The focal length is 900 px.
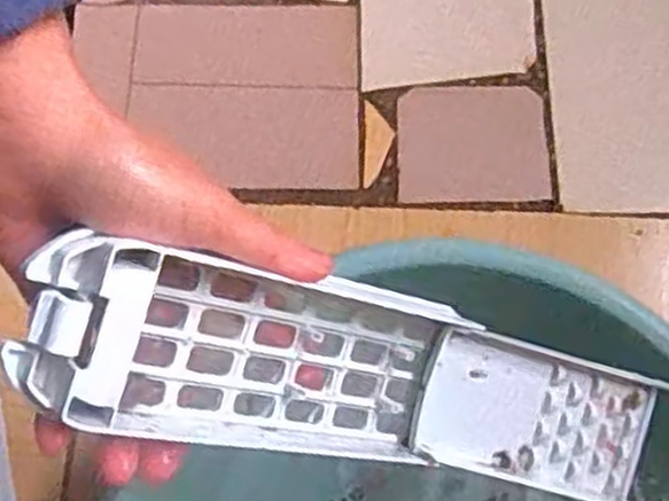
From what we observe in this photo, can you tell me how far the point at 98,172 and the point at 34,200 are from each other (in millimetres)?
24

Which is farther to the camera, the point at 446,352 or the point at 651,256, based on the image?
the point at 651,256

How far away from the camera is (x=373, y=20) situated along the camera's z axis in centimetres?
66.3

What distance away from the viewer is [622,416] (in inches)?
16.19

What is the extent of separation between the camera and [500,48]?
0.648 meters

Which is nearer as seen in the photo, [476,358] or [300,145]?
[476,358]

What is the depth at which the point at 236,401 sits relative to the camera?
0.351 metres

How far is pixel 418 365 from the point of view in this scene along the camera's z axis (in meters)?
0.398

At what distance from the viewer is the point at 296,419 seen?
36.8 centimetres

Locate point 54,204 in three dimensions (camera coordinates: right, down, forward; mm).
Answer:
(-92, -15, 295)

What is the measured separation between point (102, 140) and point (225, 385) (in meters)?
0.109

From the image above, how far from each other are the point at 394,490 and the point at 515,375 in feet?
0.539

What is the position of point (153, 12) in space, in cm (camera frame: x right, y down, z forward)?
(-13.5, -17.8, 66.0)

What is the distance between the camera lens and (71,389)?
0.954ft

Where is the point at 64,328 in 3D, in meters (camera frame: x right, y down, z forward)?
(-0.086, 0.024, 0.289)

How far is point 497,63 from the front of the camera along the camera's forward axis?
644mm

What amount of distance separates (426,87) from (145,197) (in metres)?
0.381

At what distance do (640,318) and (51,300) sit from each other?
30.4 cm

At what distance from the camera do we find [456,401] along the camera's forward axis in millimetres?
402

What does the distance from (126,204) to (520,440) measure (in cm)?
21.4
